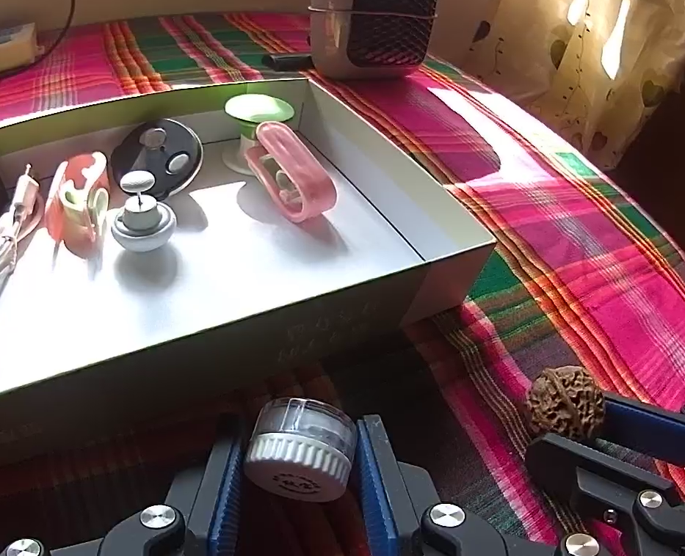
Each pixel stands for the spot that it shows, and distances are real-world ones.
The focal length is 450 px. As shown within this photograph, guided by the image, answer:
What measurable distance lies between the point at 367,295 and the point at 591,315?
5.48 inches

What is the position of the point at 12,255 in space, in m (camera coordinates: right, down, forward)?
(-0.130, -0.012, 0.146)

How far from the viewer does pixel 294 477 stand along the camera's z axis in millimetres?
103

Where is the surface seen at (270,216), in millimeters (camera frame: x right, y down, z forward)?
(-32, -27, 199)

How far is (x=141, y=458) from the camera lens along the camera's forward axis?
113mm

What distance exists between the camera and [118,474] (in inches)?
4.23

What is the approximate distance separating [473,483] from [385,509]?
64mm

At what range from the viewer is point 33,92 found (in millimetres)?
258

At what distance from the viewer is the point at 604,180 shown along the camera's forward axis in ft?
1.150

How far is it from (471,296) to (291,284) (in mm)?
79

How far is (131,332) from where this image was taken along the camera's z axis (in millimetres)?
141

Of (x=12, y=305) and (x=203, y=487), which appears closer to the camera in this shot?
(x=203, y=487)

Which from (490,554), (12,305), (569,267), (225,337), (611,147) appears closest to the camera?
(490,554)

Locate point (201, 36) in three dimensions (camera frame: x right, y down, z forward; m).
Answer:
(-0.133, -0.244, 0.389)

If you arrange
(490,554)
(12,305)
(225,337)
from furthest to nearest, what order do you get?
1. (12,305)
2. (225,337)
3. (490,554)

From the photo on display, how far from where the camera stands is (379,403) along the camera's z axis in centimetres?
14.5

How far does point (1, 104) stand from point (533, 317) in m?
0.362

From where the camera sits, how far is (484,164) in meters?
0.294

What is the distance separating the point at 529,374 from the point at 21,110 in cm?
33.7

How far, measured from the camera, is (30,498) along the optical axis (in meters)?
0.094

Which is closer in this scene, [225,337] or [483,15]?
[225,337]

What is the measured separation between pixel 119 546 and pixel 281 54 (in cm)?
37.8

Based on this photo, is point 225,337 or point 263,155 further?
point 263,155
